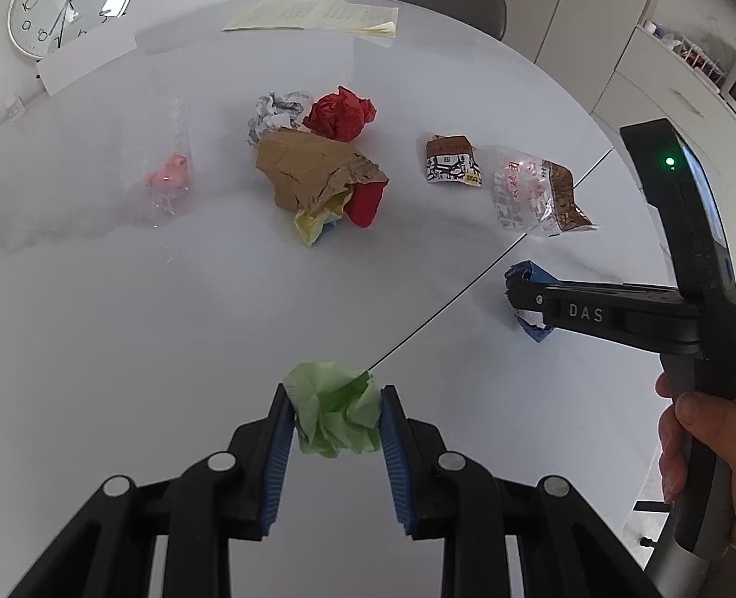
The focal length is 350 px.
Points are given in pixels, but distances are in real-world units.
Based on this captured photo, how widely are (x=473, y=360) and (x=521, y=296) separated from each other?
0.175ft

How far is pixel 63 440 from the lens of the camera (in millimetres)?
159

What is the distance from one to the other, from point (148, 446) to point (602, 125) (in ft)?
6.94

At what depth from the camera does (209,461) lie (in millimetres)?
73

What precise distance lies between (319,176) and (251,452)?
0.17 metres

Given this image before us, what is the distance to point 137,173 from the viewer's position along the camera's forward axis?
0.27m

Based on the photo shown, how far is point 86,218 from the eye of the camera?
9.48 inches

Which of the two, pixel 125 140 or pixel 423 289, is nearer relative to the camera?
pixel 423 289

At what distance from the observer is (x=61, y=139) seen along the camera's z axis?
29.3cm

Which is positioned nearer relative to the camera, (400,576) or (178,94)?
(400,576)

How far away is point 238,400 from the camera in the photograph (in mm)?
196

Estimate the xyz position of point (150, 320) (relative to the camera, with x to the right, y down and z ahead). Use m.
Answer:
(-0.151, 0.014, 0.209)

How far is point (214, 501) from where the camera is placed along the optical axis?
0.197 ft

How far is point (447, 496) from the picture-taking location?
0.226 feet

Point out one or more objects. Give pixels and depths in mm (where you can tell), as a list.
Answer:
- brown paper bag (313,172): 209 mm
- small wrapper (450,160): 295 mm
- white round table (114,343): 197 mm
- red paper ball (341,114): 276 mm
- clock (69,1)
- clear snack bag (534,196)

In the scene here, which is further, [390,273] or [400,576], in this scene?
[390,273]

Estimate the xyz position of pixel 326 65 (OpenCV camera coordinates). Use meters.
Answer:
(-0.047, -0.311, 0.386)

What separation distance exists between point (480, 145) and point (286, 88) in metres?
0.23
